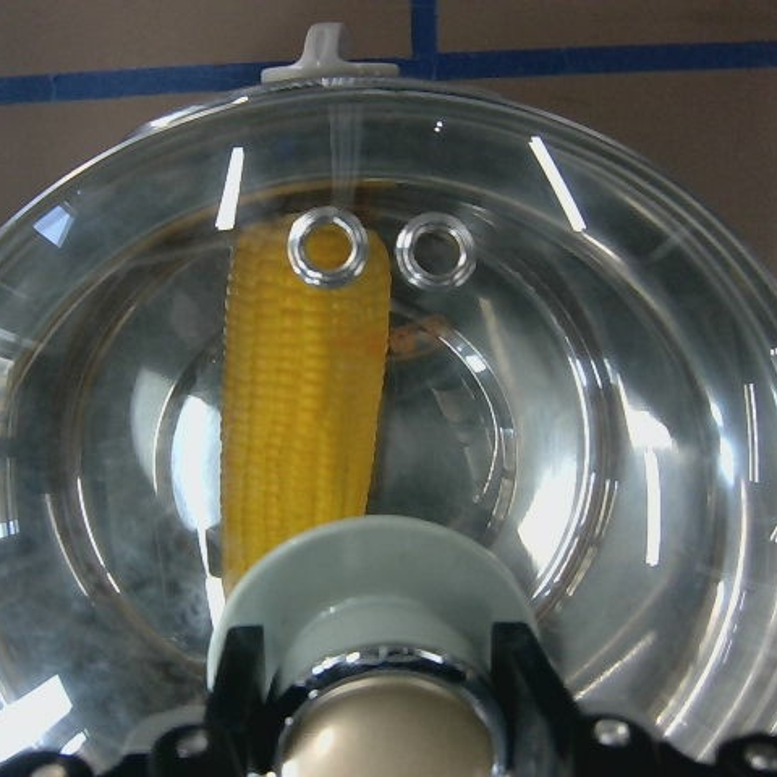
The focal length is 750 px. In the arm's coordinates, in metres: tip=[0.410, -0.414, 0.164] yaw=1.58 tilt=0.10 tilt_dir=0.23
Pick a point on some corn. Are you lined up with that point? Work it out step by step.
Corn: at (305, 347)
Where the gripper would land: (377, 664)
Offset right in the image ≈ -0.014 m
Offset up in the image ≈ 0.059 m
Image right, in the arm's axes = (cos(yaw), sin(yaw)) = (cos(1.58), sin(1.58)) = (-0.009, 1.000)
Image up, in the arm's axes = (-sin(yaw), cos(yaw)) = (-1.000, -0.009)
Move = offset right * image right + offset up * image up = -0.014 * (-0.009, 1.000) + 0.059 * (-1.000, -0.009) = (-0.059, -0.015) m
New position = tip + move = (0.410, -0.414) + (-0.059, -0.015) = (0.351, -0.429) m
Length of the move = sqrt((-0.059)^2 + (-0.015)^2) = 0.061 m
Lined up (within 0.02 m)? 0.061 >= 0.02, so no
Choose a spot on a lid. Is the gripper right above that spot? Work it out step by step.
Lid: at (602, 389)
Where the gripper would land: (377, 664)
Offset right in the image ≈ 0.084 m
Offset up in the image ≈ 0.039 m
Image right, in the arm's axes = (cos(yaw), sin(yaw)) = (cos(1.58), sin(1.58)) = (-0.009, 1.000)
Image up, in the arm's axes = (-sin(yaw), cos(yaw)) = (-1.000, -0.009)
Move = offset right * image right + offset up * image up = 0.084 * (-0.009, 1.000) + 0.039 * (-1.000, -0.009) = (-0.040, 0.084) m
New position = tip + move = (0.410, -0.414) + (-0.040, 0.084) = (0.370, -0.330) m
Length of the move = sqrt((-0.040)^2 + 0.084^2) = 0.093 m
Lined up (within 0.02 m)? 0.093 >= 0.02, so no
